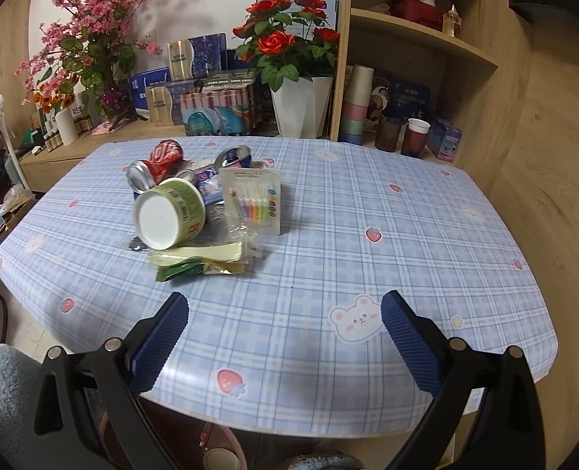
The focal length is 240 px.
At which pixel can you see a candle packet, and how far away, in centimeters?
(254,202), 28.0 centimeters

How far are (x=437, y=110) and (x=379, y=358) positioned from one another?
0.907 meters

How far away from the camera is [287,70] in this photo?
0.429 m

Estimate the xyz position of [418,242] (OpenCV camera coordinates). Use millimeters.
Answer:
(201, 12, 339)

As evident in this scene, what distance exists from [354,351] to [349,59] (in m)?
0.882

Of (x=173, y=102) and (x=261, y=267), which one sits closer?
(x=261, y=267)

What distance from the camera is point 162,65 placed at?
0.768 m

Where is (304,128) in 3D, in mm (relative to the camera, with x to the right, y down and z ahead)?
(41, -285, 600)

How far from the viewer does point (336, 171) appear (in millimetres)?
476

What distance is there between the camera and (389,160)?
21.02 inches

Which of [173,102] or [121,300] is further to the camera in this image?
[173,102]

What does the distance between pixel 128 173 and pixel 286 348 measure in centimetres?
32.8

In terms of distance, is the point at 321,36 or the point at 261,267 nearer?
the point at 261,267

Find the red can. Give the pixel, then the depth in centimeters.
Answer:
(156, 164), 30.2 centimeters

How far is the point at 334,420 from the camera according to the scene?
175 millimetres

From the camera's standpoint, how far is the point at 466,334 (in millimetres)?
226

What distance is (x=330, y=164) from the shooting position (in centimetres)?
49.6

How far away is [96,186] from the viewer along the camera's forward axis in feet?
1.398

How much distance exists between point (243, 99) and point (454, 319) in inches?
25.66
